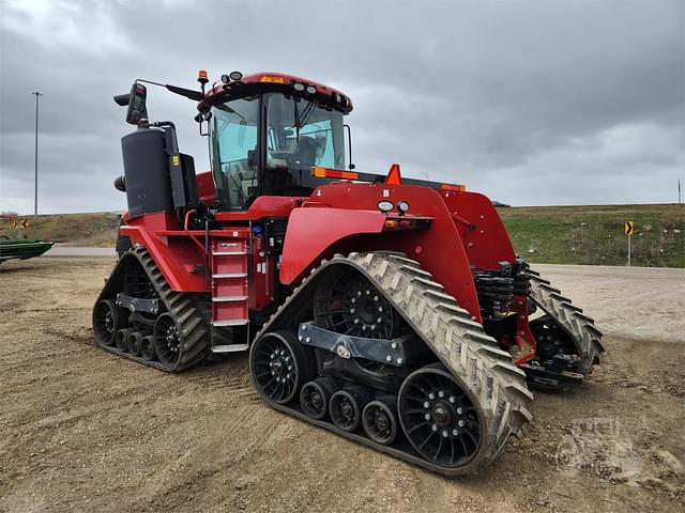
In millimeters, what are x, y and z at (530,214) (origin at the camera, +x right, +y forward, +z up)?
(13660, 35312, 3074)

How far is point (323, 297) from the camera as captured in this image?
424 cm

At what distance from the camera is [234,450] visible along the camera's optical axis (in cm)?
380

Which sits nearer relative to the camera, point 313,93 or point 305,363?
point 305,363

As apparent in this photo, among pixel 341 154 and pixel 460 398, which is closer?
pixel 460 398

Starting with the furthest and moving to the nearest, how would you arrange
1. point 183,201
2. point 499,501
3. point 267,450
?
1. point 183,201
2. point 267,450
3. point 499,501

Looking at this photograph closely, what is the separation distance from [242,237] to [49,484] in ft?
9.47

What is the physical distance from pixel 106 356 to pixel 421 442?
16.2 ft

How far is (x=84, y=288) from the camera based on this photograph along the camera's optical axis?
13.6 metres

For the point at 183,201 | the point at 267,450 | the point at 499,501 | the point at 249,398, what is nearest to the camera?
the point at 499,501

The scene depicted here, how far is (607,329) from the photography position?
26.0 feet

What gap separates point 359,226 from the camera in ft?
12.5

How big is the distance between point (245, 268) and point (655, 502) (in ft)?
13.3

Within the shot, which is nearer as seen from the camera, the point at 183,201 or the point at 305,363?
the point at 305,363

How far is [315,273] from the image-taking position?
4035 mm

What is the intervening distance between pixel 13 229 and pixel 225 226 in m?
41.2

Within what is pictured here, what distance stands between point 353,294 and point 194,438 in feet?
5.85

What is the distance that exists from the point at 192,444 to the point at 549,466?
8.99 feet

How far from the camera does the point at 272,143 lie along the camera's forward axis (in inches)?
216

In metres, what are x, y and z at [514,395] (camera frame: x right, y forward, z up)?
(1.10, 3.11, -0.89)

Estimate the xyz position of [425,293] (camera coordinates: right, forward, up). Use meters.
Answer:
(0.59, 3.45, -0.26)

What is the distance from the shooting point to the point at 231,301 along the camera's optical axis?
5309 mm

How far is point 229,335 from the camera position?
19.0 feet
